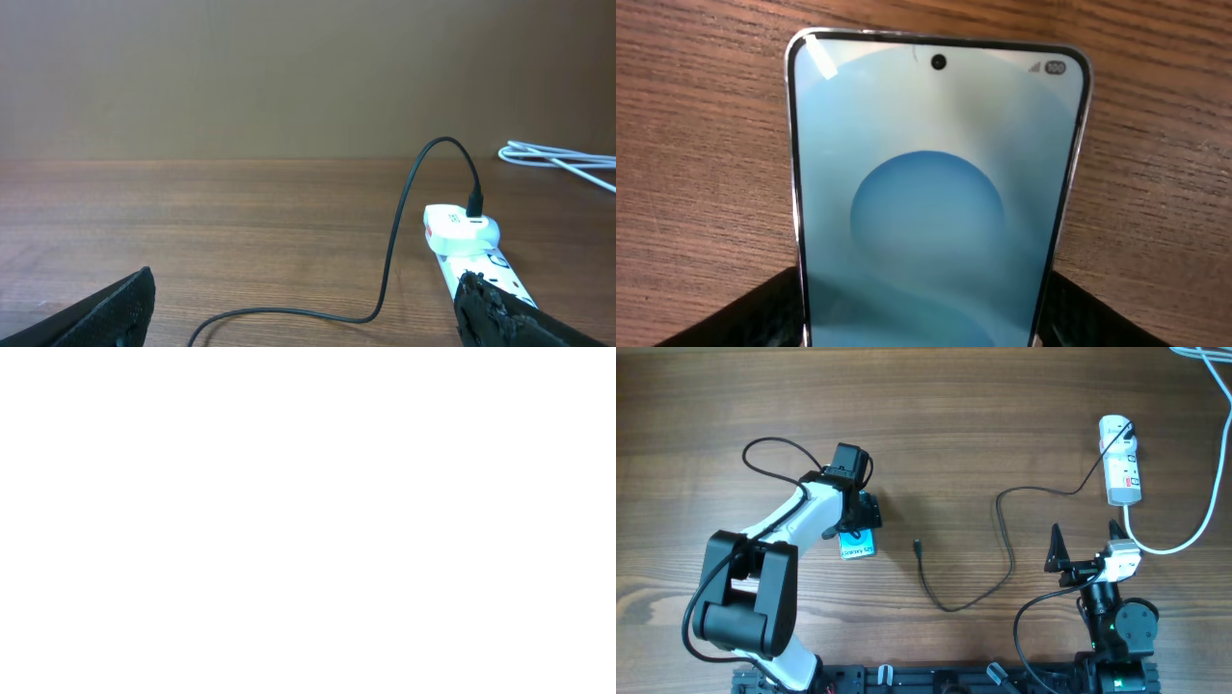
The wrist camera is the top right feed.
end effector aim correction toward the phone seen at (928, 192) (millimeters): right: 2, up: 33
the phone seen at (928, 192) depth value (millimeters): 80
